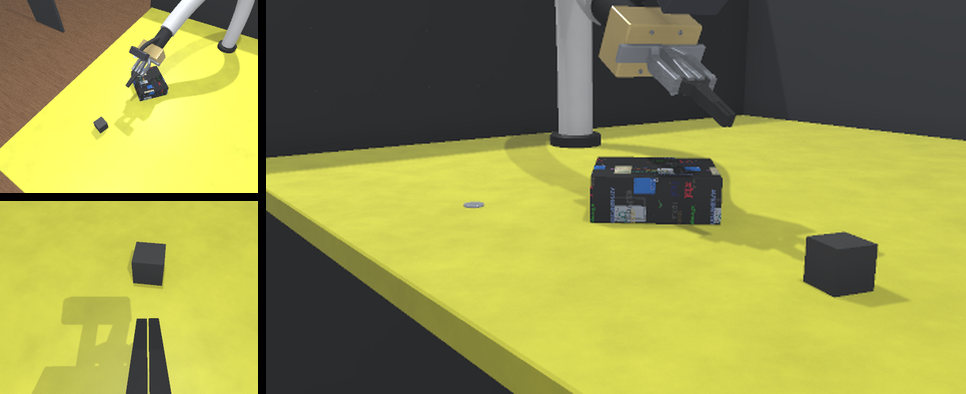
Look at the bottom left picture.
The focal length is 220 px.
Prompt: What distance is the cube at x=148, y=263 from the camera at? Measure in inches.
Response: 9.6 in

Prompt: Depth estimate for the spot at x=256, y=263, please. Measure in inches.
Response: 11.1 in

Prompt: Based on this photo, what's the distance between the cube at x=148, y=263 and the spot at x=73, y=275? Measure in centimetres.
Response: 10.6 cm

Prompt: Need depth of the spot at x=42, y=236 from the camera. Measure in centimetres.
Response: 34.5 cm

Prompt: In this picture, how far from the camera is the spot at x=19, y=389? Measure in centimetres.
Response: 21.0 cm

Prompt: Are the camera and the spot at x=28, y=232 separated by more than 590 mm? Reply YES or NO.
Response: NO

